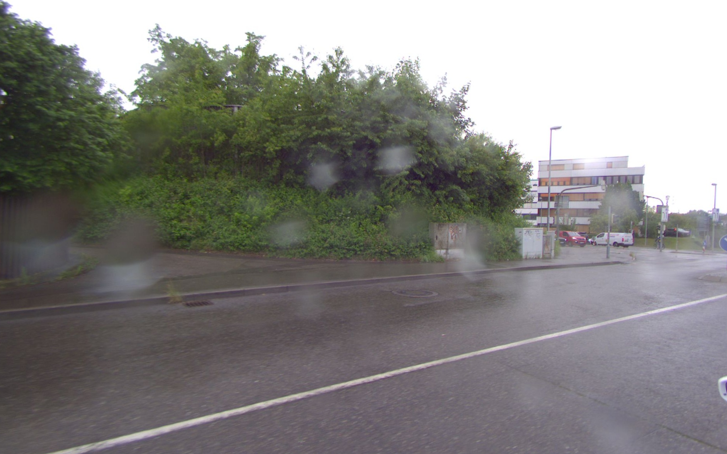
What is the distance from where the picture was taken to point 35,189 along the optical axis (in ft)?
27.2

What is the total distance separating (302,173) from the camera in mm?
17897

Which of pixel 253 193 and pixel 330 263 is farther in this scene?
pixel 253 193

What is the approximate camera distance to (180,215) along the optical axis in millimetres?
14721

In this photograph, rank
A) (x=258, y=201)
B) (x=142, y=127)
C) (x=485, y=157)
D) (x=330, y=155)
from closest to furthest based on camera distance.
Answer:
(x=258, y=201), (x=330, y=155), (x=142, y=127), (x=485, y=157)

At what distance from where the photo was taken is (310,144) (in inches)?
645

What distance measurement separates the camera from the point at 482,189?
22569 millimetres

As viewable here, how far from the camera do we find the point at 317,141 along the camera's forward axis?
15.2 meters

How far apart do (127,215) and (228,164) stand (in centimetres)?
471

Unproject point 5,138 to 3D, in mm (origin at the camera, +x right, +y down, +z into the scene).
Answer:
(-7268, -1738, 7831)

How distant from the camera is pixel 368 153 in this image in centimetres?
1652

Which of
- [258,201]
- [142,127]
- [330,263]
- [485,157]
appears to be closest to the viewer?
[330,263]

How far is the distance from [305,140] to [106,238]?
8.41 m

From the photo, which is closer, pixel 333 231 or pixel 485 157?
pixel 333 231

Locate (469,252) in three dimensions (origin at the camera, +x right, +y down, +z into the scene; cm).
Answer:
(481, 111, 1715)

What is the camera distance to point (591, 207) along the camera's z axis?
255 ft

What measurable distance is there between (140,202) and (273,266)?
19.9 feet

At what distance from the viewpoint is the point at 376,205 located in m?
16.5

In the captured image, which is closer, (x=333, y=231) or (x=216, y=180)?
(x=333, y=231)

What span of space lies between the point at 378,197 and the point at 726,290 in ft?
38.3

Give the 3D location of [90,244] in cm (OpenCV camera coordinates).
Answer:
(-901, 57, 1269)

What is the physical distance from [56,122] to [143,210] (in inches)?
277

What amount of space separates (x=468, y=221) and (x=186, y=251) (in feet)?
40.9
